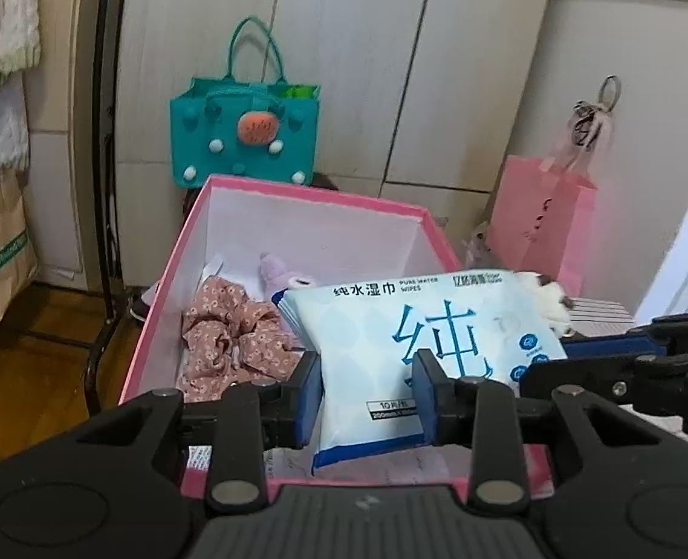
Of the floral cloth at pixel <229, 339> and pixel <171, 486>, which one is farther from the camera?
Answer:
The floral cloth at pixel <229, 339>.
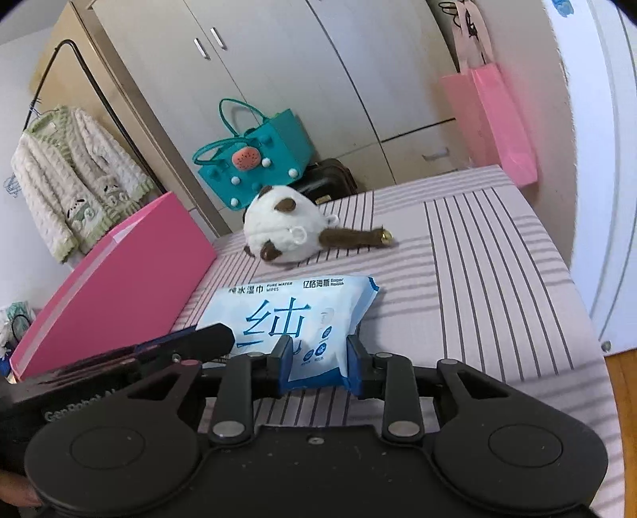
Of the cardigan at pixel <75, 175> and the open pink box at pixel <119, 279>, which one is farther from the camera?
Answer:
The cardigan.
